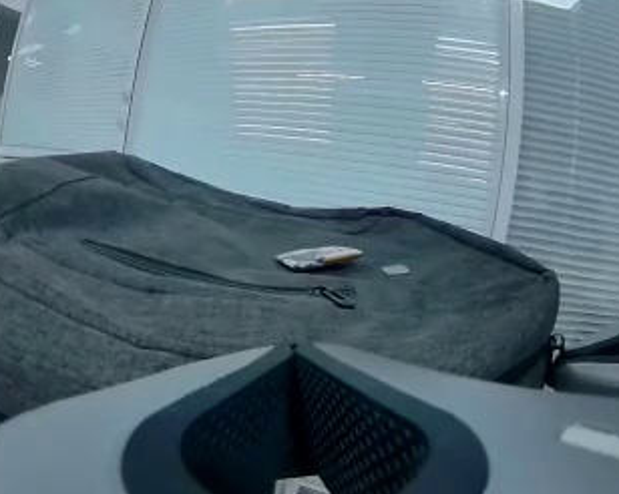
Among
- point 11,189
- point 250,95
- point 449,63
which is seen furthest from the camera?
point 250,95

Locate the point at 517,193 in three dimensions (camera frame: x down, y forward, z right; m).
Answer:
(-0.110, 0.624, 0.485)

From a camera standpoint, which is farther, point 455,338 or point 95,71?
point 95,71

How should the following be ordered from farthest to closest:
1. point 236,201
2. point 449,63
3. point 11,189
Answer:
point 449,63 > point 236,201 > point 11,189

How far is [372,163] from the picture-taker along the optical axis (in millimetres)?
711

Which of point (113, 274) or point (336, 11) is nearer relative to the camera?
point (113, 274)

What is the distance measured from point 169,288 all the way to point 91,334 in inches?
1.84

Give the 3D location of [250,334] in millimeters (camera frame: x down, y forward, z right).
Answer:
(37, 125, -24)

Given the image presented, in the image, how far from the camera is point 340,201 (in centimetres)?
74.9

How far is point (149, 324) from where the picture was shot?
4.59 inches

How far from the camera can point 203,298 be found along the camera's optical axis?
5.51 inches

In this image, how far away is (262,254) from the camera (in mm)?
253

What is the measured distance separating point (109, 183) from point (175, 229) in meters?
0.073

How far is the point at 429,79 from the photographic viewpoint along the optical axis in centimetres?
63.6

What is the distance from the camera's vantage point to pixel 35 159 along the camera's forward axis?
182mm

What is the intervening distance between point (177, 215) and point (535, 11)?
0.916 meters

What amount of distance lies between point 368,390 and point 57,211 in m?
0.197

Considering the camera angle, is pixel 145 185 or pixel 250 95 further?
pixel 250 95

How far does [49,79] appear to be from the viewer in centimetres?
97.3

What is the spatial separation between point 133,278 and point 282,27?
0.830 m

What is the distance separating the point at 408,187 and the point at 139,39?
3.332 ft

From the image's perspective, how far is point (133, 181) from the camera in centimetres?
29.6

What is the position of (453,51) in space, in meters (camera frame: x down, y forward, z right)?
(-0.464, 0.605, 0.359)
